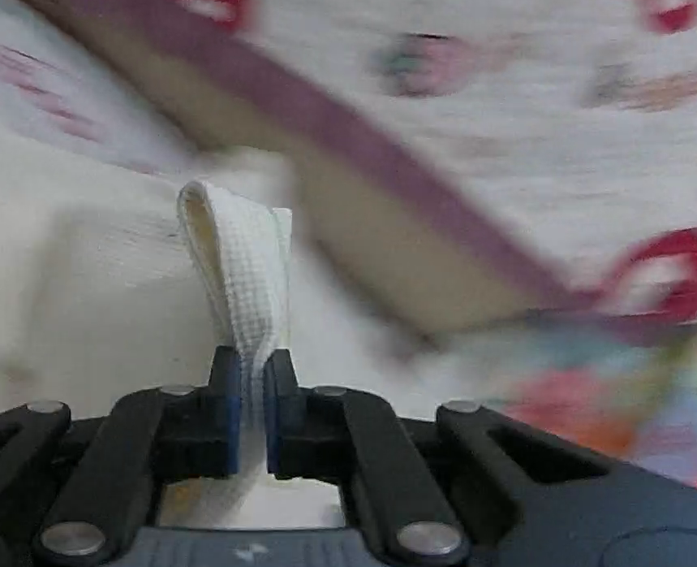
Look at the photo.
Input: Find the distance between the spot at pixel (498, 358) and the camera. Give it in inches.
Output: Approx. 32.2 in
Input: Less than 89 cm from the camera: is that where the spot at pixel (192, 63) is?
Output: Yes
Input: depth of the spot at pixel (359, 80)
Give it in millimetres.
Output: Approx. 485 mm
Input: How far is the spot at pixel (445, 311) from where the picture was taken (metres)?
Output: Approx. 0.705 m
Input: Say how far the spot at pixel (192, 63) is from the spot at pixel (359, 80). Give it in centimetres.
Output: Approx. 13.6 cm
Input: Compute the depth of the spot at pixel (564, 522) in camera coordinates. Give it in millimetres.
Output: Approx. 67 mm
